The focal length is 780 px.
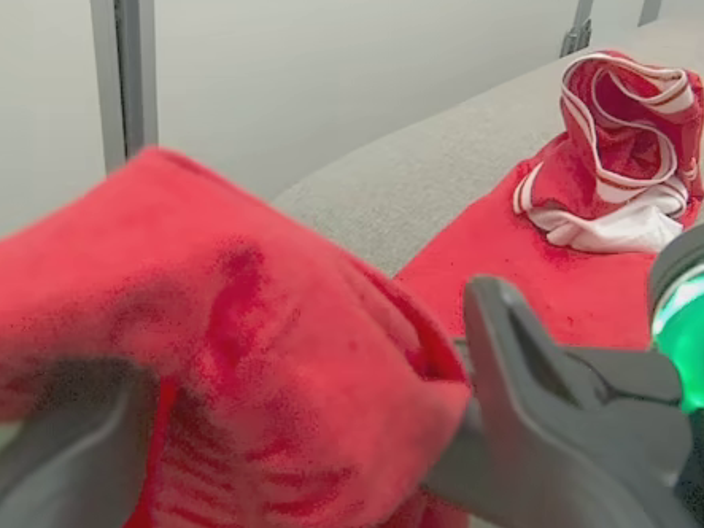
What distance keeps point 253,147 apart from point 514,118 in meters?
0.368

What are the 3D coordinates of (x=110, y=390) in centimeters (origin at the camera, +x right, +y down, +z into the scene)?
(-2.6, 1.3, 8.2)

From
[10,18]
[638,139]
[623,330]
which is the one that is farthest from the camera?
[10,18]

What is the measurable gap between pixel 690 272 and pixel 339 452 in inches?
4.64

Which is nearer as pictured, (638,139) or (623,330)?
(623,330)

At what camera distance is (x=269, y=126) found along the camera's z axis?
0.959 meters

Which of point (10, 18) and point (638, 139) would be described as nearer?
point (638, 139)

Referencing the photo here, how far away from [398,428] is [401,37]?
1.064 m

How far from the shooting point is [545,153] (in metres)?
0.540

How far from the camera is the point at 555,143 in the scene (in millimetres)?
539

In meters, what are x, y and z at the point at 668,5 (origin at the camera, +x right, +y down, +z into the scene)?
(0.604, -0.493, 1.473)

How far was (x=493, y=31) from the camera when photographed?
1.309m

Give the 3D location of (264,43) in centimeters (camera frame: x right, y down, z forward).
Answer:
(-10.0, -25.4, 88.8)

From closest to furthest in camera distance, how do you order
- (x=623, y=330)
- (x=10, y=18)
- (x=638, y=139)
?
1. (x=623, y=330)
2. (x=638, y=139)
3. (x=10, y=18)

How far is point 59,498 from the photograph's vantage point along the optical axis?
0.073 metres

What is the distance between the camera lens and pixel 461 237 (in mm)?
511

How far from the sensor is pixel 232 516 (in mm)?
105

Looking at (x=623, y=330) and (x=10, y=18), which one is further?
(x=10, y=18)

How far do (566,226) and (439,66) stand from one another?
0.782 m

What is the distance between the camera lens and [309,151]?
104.5cm

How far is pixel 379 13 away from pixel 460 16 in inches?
8.28

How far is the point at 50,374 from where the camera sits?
0.083m

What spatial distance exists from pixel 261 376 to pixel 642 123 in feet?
1.476
